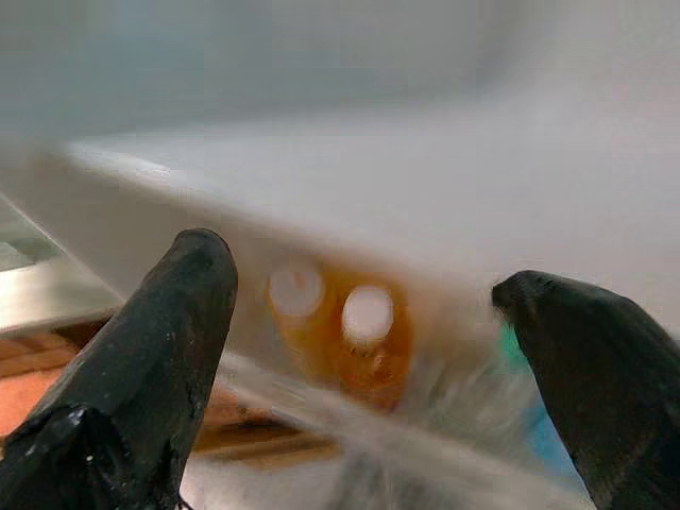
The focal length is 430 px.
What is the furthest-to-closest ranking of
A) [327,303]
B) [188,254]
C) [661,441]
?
[327,303], [188,254], [661,441]

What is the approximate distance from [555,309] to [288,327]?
0.798 feet

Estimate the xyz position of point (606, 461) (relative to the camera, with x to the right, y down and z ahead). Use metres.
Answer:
(0.044, 0.035, 0.068)

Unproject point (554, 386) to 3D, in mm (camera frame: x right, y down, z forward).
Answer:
(42, 26, 81)

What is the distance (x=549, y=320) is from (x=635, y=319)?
0.051 feet

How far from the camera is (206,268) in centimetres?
7.9

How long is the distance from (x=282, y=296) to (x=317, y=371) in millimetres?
81

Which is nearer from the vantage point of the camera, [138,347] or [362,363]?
[138,347]

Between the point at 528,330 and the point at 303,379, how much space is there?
0.28 metres

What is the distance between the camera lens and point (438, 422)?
0.33 metres

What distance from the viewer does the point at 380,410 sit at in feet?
1.09

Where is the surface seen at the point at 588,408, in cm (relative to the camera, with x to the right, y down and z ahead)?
(4.3, 2.8, 7.2)

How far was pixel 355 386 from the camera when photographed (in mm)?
321

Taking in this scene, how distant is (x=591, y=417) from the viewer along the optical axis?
0.235 ft

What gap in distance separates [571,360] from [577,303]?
0.01 metres

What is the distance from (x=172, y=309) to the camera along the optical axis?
0.07 m

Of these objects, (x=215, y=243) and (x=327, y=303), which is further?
(x=327, y=303)

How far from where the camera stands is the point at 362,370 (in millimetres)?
299

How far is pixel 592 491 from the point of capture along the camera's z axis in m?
0.07

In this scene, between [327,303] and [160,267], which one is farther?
[327,303]

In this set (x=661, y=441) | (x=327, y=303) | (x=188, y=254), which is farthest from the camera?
(x=327, y=303)

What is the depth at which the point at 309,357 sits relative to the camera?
0.33 metres
